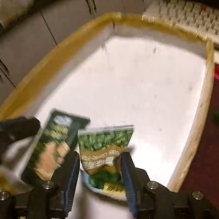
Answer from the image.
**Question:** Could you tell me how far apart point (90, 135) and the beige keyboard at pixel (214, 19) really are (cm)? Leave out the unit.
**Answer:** 29.1

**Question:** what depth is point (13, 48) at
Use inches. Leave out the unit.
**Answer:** 26.8

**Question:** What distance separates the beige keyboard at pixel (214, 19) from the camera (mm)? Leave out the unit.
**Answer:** 199

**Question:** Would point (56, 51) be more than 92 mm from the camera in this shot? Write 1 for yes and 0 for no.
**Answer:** 1

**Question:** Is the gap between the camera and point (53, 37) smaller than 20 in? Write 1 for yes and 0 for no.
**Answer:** 0

